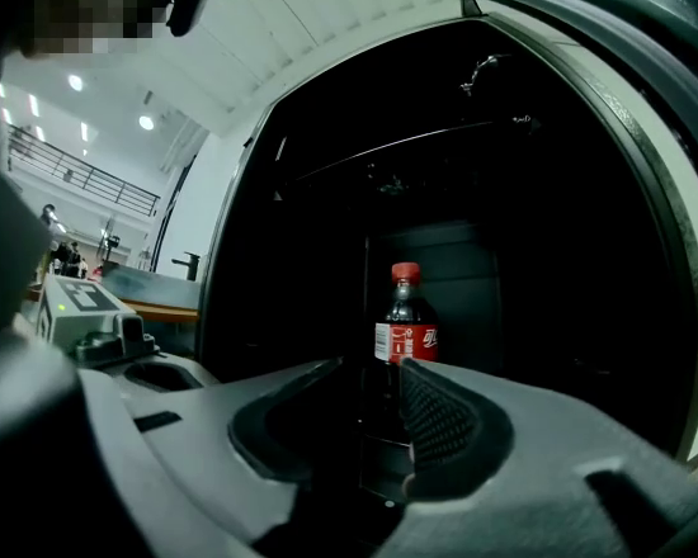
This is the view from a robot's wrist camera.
| the bottle seen at column 405, row 329 distance from viewpoint (m) | 0.152 |
| pixel column 193, row 241 distance from viewpoint (m) | 1.364 |
| pixel column 201, row 180 distance from viewpoint (m) | 1.777 |
| pixel column 386, row 351 distance from viewpoint (m) | 0.157 |
| pixel column 428, row 284 distance from viewpoint (m) | 0.367 |
